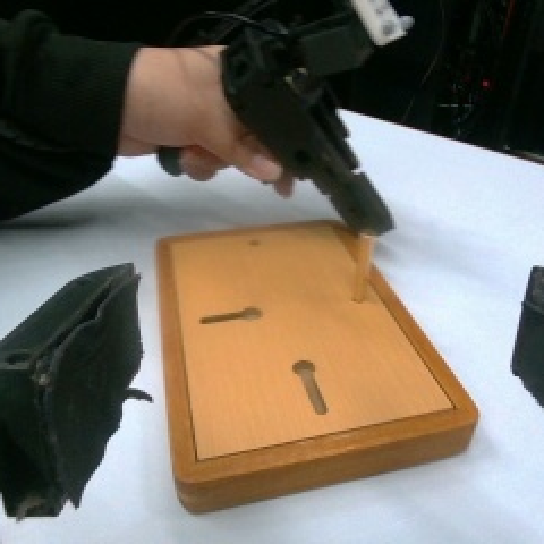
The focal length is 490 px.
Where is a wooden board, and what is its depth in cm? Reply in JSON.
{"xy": [273, 438], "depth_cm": 18.8}
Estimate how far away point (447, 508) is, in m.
0.184
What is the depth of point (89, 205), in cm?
38.9
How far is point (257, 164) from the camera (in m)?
0.280
